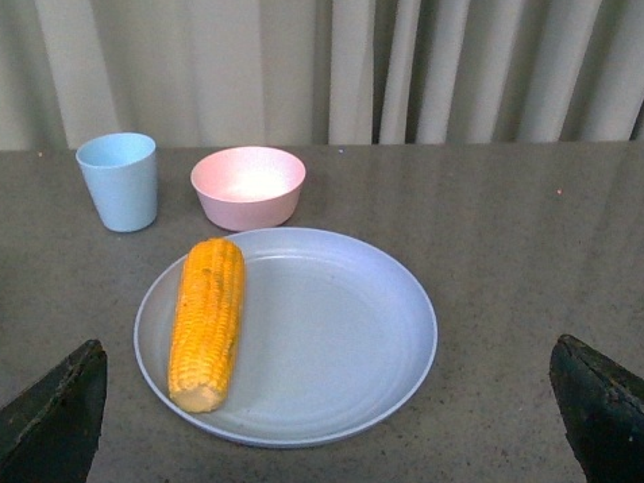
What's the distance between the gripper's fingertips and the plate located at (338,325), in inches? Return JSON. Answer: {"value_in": 13.1}
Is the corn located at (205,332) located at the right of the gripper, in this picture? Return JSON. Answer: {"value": false}
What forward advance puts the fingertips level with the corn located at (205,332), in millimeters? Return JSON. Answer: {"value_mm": 206}
